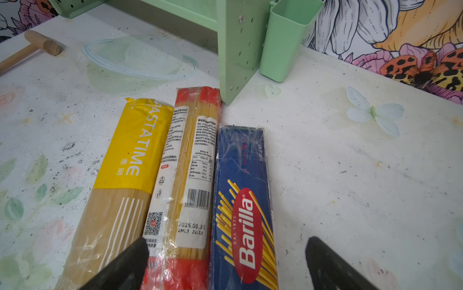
**Question:** What's the approach distance from the fingertips to the Barilla box near (243, 200)?
A) 23 millimetres
B) 78 millimetres
C) 34 millimetres
D) 52 millimetres
**Answer:** B) 78 millimetres

**Question:** Check whether the end effector's approach axis comes within 20 millimetres of the Barilla box near (243, 200).
A) No
B) Yes
**Answer:** A) No

